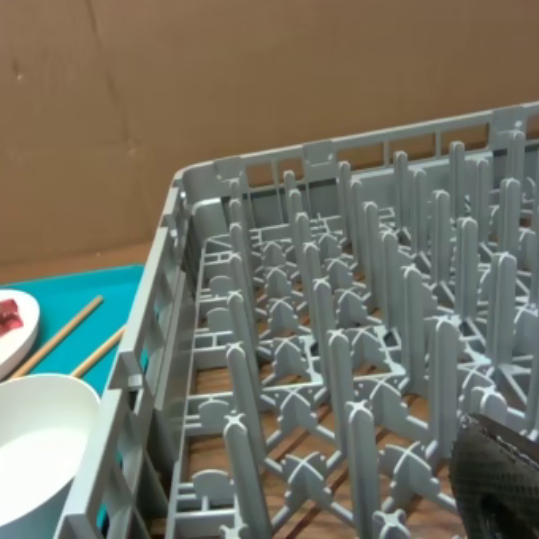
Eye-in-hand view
gap between jaw tips and the bowl at pixel (26, 420)?
[A] 0.299 m
[B] 0.142 m
Answer:
A
How much more must the gripper move forward for its fingers to be level with the chopstick at pixel (92, 306)?
[A] 0.371 m
[B] 0.174 m
Answer:
A
Is the chopstick at pixel (92, 306) positioned to the left or right of the gripper in this frame?
[A] left
[B] right
Answer:
A
